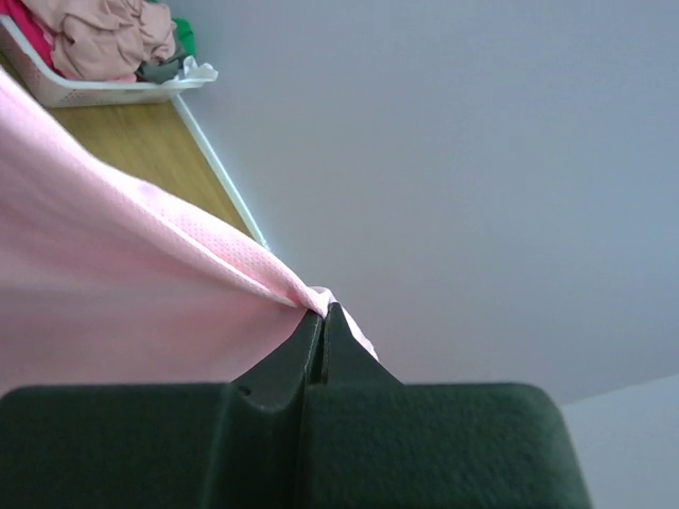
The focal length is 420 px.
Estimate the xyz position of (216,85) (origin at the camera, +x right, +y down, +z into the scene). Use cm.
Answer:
(-27.9, -38.1, 92.1)

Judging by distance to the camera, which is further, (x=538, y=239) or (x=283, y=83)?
(x=283, y=83)

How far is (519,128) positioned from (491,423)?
0.707 metres

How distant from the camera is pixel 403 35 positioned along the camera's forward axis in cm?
69.7

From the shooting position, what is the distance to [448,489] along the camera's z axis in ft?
0.094

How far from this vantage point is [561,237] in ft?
2.176

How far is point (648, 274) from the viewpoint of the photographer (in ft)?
2.029

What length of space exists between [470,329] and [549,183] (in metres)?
0.297

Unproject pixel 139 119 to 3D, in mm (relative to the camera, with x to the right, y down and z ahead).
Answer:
(-419, -284, 854)

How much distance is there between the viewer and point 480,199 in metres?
0.711

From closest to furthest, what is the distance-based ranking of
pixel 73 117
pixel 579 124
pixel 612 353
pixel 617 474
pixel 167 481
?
pixel 167 481
pixel 617 474
pixel 579 124
pixel 612 353
pixel 73 117

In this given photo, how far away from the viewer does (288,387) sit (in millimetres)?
78

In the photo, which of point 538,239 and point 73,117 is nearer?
point 538,239

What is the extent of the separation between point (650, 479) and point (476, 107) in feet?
1.863

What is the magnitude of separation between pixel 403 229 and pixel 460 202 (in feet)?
0.399

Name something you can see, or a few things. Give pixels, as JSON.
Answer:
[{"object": "cloth", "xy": [127, 244]}]

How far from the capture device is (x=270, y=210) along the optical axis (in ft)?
3.099

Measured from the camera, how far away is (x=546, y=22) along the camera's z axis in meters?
0.593
